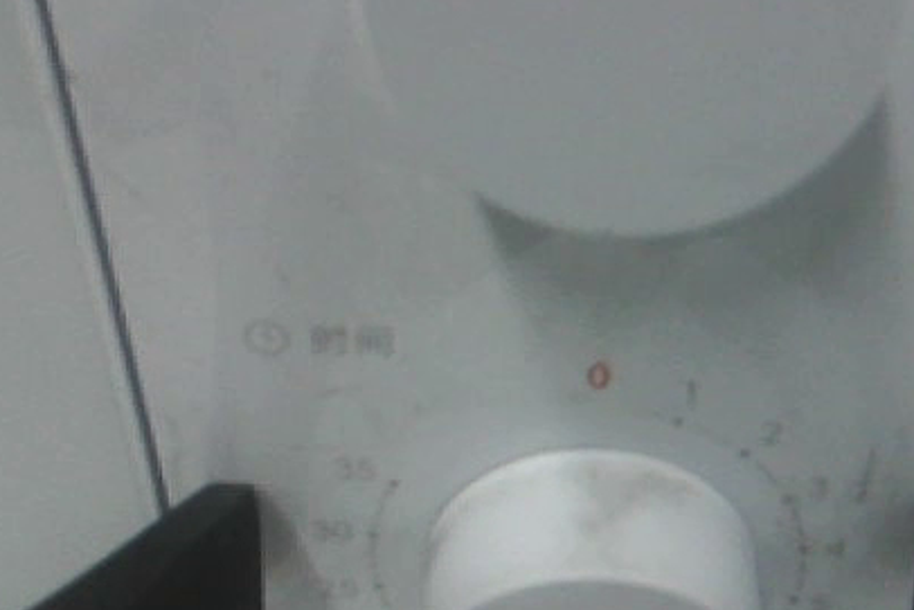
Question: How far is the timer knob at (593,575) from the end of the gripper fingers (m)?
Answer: 0.014

